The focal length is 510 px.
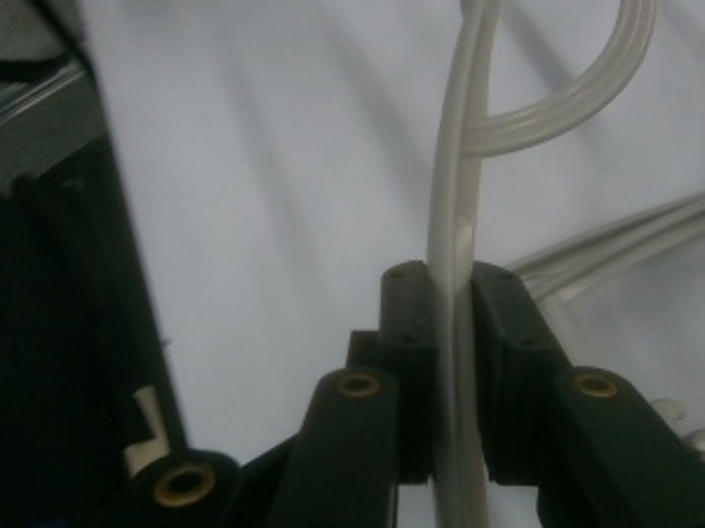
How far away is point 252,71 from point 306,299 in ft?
0.394

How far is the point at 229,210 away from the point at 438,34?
12.2 cm

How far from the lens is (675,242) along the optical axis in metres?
0.165

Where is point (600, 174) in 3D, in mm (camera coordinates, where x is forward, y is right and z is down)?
(183, 93, -33)

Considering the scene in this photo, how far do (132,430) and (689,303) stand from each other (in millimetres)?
264

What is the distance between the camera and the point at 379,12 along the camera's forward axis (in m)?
0.238

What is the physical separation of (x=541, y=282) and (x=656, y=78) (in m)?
0.094

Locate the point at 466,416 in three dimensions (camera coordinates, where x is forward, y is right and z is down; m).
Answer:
(0.089, 0.020, 0.027)

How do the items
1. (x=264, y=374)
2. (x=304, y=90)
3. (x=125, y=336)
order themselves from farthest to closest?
(x=125, y=336), (x=304, y=90), (x=264, y=374)

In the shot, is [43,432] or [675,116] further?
[43,432]

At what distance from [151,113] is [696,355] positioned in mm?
261

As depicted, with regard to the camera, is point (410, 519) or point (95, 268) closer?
point (410, 519)

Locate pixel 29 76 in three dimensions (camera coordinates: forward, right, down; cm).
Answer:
(136.8, -81.3, -47.6)

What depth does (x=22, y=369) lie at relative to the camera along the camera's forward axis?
27.2 centimetres

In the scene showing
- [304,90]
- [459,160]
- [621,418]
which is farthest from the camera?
[304,90]

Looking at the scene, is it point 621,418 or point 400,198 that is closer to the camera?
point 621,418

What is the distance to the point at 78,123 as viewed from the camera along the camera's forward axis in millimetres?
1251

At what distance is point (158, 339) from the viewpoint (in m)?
0.225

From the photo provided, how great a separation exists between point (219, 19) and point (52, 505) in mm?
249

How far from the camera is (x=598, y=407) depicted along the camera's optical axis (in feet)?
0.206

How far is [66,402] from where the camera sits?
0.272m

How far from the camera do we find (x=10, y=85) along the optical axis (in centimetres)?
138.1

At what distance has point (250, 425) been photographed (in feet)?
0.658
